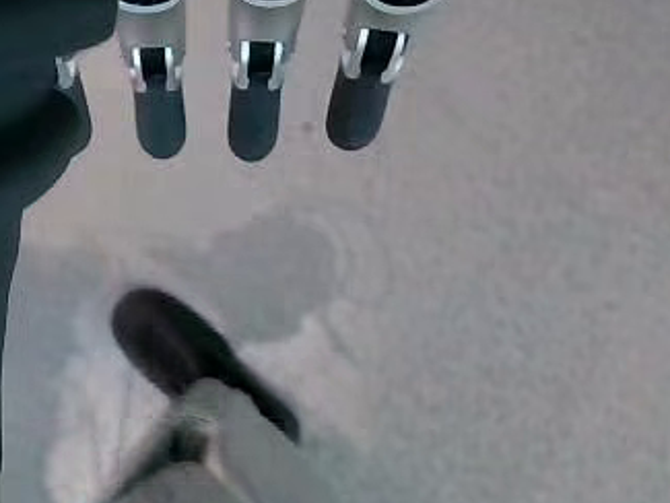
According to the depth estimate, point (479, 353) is 58.6 cm from the camera.
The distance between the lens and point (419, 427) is 57.3 cm.
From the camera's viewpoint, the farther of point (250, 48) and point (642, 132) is point (642, 132).
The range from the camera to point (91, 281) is 56.1 cm.
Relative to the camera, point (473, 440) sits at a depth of 57.7 cm.
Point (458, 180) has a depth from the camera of 60.1 cm.
